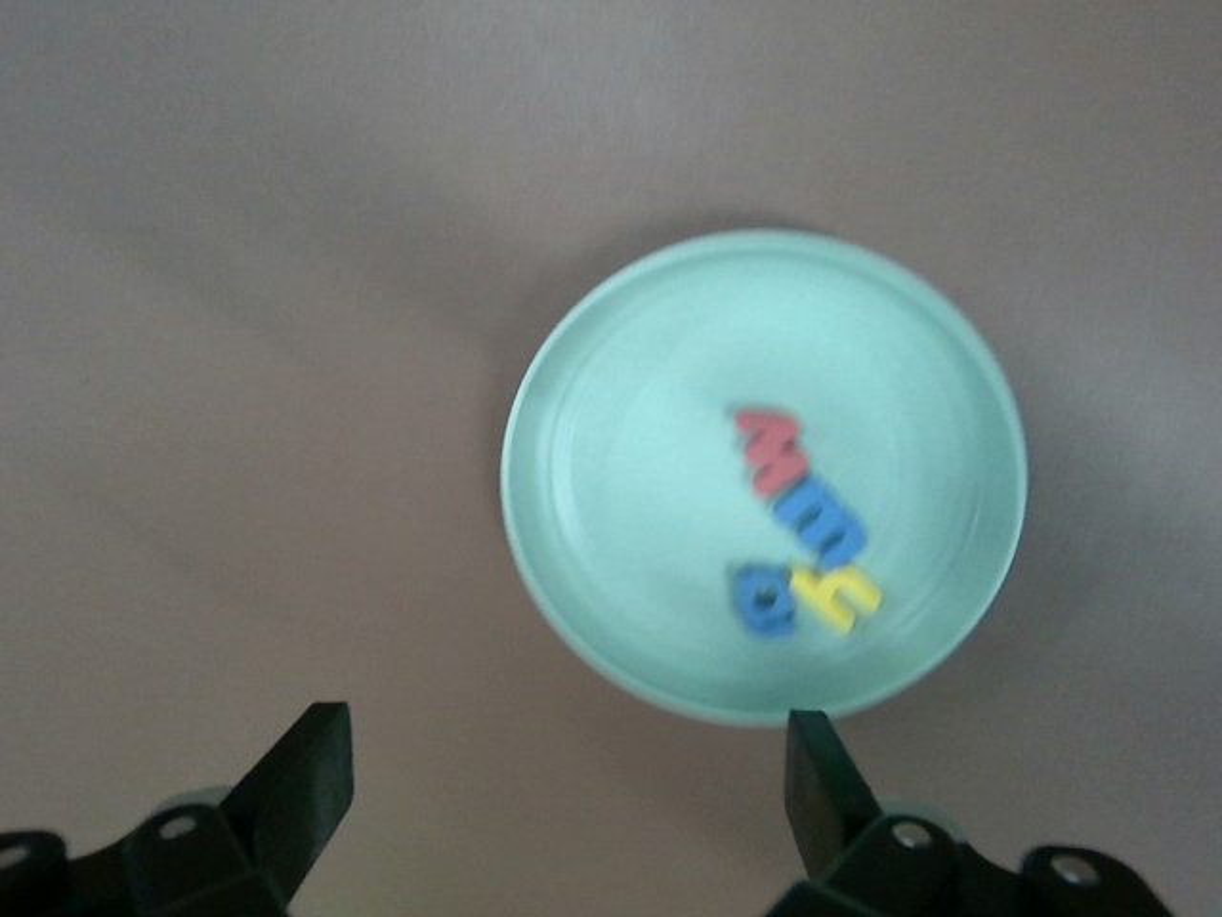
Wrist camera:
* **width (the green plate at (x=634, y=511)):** 197 mm.
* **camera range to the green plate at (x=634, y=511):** 321 mm.
